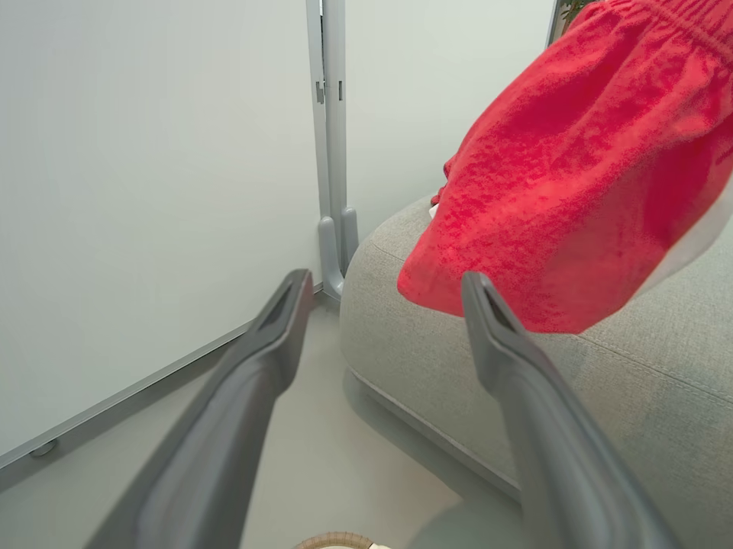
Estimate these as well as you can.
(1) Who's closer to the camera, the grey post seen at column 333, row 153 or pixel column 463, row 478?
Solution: Looks like pixel column 463, row 478.
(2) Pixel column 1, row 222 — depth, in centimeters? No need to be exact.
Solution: That's 41 cm.
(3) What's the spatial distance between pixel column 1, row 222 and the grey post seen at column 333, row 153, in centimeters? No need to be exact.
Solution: The distance is about 52 cm.
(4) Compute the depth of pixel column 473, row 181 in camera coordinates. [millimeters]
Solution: Approximately 178 mm.
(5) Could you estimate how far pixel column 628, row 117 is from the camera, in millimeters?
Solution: Pixel column 628, row 117 sits about 137 mm away.
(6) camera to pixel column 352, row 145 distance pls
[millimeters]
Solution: About 771 mm.
